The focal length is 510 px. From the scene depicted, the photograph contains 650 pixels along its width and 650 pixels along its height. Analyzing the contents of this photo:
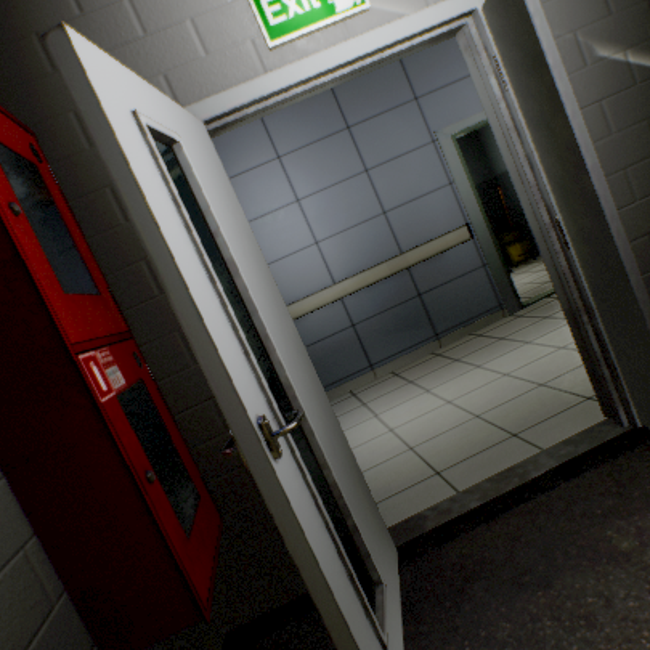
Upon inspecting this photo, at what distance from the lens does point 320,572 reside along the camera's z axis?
4.38ft

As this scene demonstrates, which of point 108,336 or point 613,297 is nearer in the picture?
point 108,336

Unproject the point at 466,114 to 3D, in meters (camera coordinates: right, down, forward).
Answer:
(1.54, -2.30, 5.71)

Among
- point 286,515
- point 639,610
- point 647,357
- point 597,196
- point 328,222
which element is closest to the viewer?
point 286,515

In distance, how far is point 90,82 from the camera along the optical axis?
3.96 ft

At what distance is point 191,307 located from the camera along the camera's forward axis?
4.15 feet

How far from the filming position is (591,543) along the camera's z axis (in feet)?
6.24

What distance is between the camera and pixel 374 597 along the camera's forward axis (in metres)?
1.76

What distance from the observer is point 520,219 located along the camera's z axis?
9.41 m

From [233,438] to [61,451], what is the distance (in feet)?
1.42

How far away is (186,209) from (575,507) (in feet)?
6.29

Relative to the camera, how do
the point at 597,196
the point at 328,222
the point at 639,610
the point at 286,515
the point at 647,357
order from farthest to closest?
the point at 328,222 > the point at 647,357 > the point at 597,196 > the point at 639,610 > the point at 286,515

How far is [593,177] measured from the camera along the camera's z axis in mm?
2034

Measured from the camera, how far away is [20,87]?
2.09 meters

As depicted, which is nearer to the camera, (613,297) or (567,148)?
(567,148)

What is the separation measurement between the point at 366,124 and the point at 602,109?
3.43m

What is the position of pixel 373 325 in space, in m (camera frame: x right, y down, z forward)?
(0.52, 0.01, 5.67)

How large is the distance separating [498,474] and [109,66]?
2.43 m

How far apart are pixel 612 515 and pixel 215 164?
6.81 ft

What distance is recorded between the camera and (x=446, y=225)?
573 cm

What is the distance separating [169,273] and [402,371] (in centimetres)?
445

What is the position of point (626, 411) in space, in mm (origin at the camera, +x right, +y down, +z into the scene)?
(1481, 429, 2549)

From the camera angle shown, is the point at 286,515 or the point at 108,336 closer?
the point at 286,515
